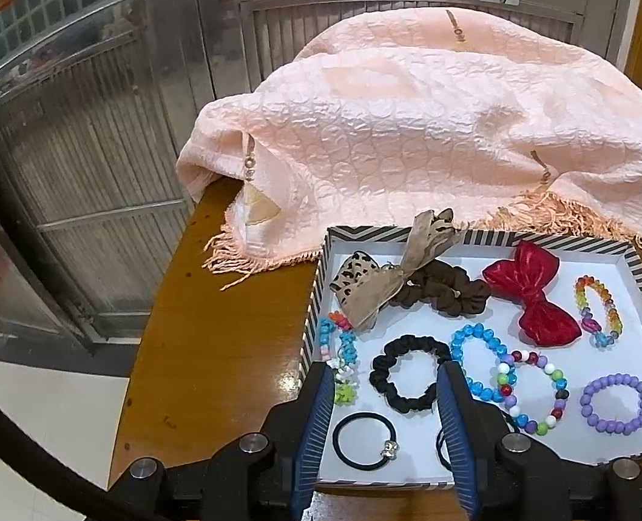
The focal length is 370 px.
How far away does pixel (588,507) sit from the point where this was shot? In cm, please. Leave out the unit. 5.1
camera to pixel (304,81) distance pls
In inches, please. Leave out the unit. 16.2
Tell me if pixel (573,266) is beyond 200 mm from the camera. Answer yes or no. yes
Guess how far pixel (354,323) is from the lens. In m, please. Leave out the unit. 0.289
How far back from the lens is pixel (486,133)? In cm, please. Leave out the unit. 38.1
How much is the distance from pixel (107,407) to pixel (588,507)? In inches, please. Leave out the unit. 57.6
